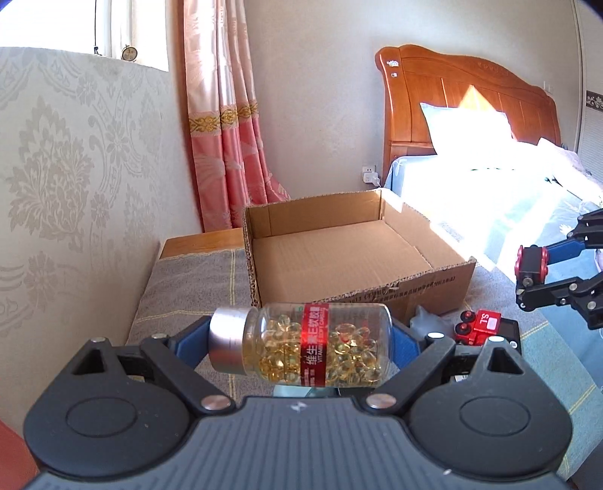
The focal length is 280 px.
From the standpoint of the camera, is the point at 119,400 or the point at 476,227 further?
the point at 476,227

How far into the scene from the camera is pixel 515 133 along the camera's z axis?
4.286 ft

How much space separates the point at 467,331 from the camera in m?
0.26

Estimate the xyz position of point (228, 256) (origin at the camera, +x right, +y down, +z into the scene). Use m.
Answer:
(-0.111, 0.005, 0.449)

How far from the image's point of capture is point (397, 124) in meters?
1.27

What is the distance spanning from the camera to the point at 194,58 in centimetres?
65.3

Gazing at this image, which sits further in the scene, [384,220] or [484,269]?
[384,220]

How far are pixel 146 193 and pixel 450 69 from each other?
1679 mm

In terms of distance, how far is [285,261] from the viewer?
16.29 inches

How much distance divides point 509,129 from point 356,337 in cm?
190.0

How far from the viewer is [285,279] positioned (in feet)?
1.23

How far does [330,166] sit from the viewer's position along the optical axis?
1.51 meters

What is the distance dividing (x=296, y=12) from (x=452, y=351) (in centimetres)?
155.9

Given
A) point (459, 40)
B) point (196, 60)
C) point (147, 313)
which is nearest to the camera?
point (147, 313)

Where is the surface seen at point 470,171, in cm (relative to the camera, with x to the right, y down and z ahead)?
(85.8, -40.5, 116.1)

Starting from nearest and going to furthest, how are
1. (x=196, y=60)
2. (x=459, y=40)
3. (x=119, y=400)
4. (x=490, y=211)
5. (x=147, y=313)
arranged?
(x=119, y=400) → (x=147, y=313) → (x=196, y=60) → (x=490, y=211) → (x=459, y=40)

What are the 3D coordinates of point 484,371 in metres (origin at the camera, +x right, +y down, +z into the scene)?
(0.055, 0.035, 0.064)

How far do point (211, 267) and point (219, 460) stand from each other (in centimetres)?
39.9

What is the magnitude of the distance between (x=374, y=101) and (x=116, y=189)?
1.43 meters

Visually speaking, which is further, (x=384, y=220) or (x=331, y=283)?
(x=384, y=220)

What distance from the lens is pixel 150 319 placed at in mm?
331

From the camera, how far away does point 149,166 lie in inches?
19.14

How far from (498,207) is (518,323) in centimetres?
74.6
